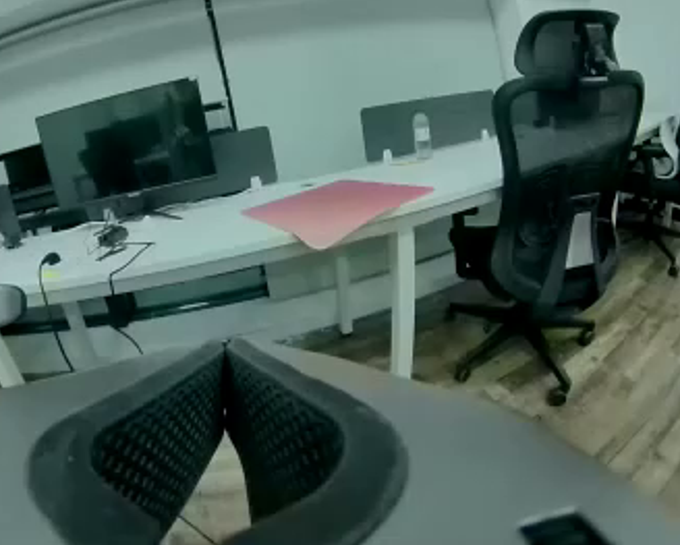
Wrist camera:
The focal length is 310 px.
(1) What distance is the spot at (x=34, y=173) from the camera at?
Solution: About 32.4 in from the camera.
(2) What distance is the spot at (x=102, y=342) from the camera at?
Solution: About 52.5 in from the camera.
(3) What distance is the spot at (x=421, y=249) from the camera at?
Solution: About 73.2 in from the camera.
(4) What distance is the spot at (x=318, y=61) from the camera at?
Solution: About 45.2 in from the camera.
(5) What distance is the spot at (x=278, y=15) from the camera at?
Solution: About 39.4 in from the camera.
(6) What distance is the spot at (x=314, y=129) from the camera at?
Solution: About 49.7 in from the camera.
